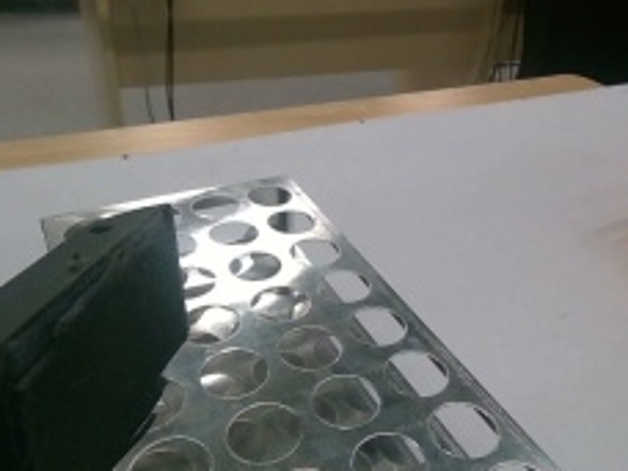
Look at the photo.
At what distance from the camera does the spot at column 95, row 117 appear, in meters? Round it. In camera coordinates, the spot at column 95, row 117 has a depth of 2.34 meters.
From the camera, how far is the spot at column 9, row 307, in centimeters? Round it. The estimated depth of the spot at column 9, row 307 from the camera is 7 centimeters.
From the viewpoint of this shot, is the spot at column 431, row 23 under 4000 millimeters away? Yes.
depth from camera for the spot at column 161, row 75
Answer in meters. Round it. From the viewpoint of this photo, the spot at column 161, row 75 is 1.65 meters away.
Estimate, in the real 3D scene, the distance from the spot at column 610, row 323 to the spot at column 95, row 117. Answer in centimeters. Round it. The spot at column 95, row 117 lies at a distance from the spot at column 610, row 323 of about 229 centimeters.
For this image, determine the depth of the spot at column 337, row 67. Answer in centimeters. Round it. In camera coordinates, the spot at column 337, row 67 has a depth of 182 centimeters.
